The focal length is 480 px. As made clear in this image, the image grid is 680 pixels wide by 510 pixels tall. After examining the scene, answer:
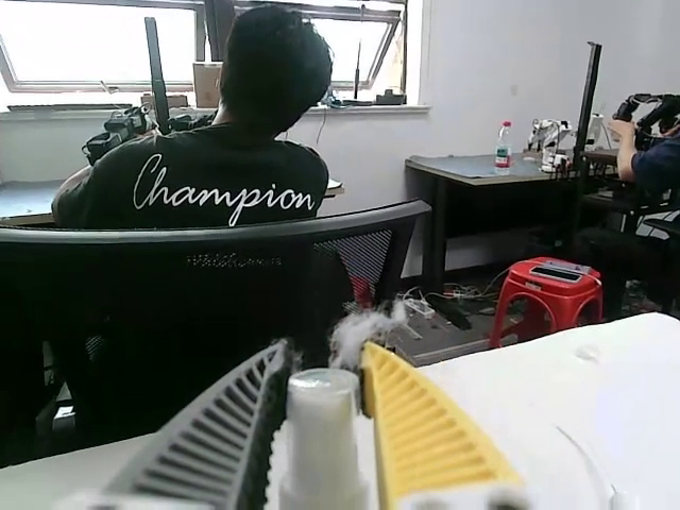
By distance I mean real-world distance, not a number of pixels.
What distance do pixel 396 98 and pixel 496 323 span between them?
1.007 m

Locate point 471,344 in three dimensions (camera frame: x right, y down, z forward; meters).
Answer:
(0.487, 0.329, 1.787)

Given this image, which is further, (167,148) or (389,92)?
(389,92)

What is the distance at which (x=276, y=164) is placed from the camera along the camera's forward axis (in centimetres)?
76.7

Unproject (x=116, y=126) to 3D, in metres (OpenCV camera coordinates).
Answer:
(-0.476, -0.275, 1.024)

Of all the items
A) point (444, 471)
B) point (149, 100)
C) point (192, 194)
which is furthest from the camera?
point (149, 100)

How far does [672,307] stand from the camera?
5.176 feet

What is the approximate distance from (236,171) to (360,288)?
0.275m

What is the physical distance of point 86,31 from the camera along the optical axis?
5.586 ft

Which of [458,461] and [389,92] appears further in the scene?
[389,92]

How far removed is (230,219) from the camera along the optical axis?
2.397 ft

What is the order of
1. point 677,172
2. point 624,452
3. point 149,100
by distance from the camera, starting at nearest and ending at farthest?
point 624,452 → point 677,172 → point 149,100

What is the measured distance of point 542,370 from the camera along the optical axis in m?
0.542

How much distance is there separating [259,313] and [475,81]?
1.850 m

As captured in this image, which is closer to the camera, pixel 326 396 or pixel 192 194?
pixel 326 396

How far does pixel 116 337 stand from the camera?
550mm

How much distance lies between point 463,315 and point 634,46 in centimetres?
155.3

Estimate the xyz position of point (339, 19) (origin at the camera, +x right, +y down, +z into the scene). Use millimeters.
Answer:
(-4, -978, 1991)

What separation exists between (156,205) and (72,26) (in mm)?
1401

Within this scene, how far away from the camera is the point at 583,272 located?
1.511 metres

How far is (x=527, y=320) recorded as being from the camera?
5.248 feet

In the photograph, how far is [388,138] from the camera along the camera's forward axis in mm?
2027

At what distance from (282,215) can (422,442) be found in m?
0.687
